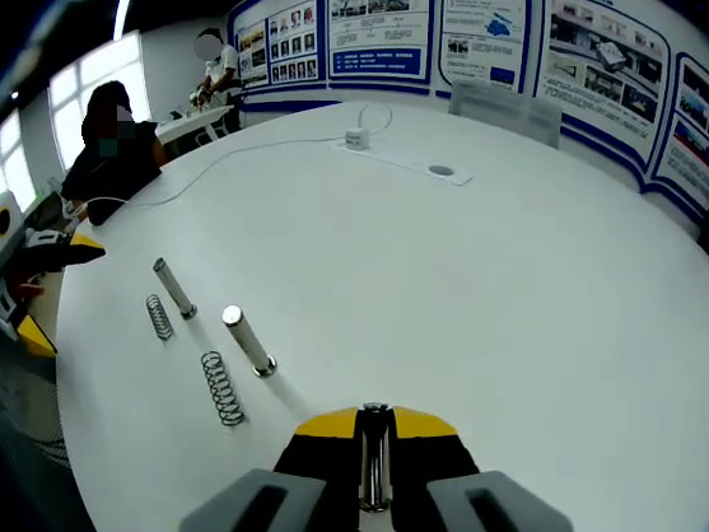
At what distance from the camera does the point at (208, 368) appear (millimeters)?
160 mm or so.

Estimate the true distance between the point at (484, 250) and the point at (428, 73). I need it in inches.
It's about 87 in.

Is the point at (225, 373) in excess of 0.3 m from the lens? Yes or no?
no

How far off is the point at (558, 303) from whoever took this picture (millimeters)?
Looks like 188 mm.

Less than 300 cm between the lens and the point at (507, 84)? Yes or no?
yes

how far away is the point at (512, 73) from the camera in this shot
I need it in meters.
The camera is 1.28 m from the point at (512, 73).

